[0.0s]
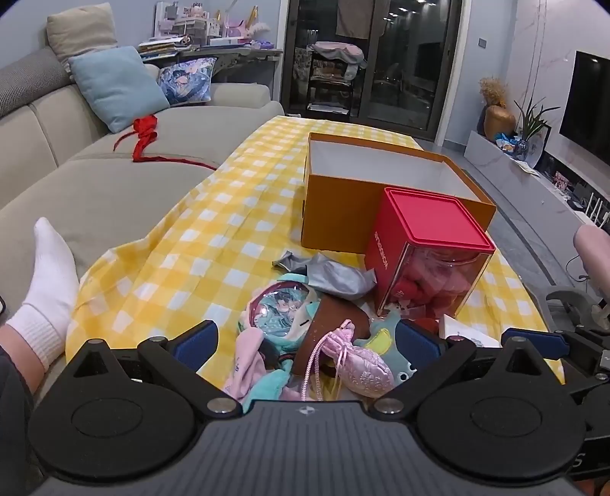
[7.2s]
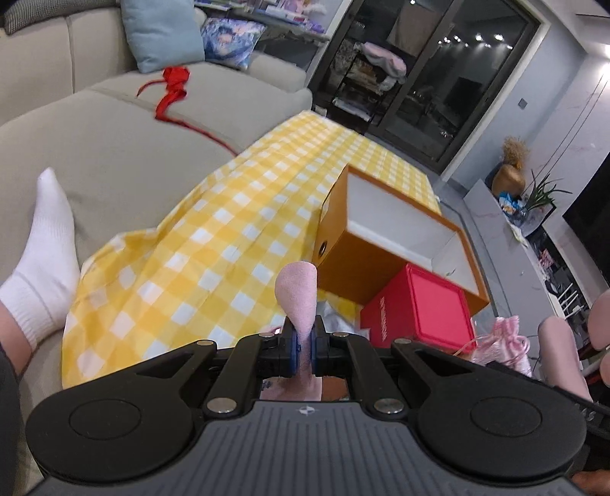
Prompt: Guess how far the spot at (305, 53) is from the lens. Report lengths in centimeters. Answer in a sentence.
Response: Measured from the camera, the spot at (305, 53) is 213.2cm away.

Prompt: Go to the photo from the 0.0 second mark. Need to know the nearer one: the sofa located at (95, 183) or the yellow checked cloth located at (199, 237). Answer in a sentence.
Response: The sofa located at (95, 183) and the yellow checked cloth located at (199, 237) differ in depth, and the closer of them is the yellow checked cloth.

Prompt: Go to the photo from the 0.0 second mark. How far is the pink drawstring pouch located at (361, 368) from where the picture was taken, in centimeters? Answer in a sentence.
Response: Seen from the camera, the pink drawstring pouch located at (361, 368) lies at a depth of 21.2cm.

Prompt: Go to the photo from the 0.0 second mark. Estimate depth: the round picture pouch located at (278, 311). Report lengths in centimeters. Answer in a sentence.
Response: The distance from the camera to the round picture pouch located at (278, 311) is 30.0cm.

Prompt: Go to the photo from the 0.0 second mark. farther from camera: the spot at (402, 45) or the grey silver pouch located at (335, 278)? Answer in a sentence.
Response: Of the spot at (402, 45) and the grey silver pouch located at (335, 278), the one with the larger depth is the spot at (402, 45).

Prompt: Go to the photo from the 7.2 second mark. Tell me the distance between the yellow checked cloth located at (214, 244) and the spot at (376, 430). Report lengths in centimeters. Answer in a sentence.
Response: The yellow checked cloth located at (214, 244) and the spot at (376, 430) sit about 38.6cm from each other.

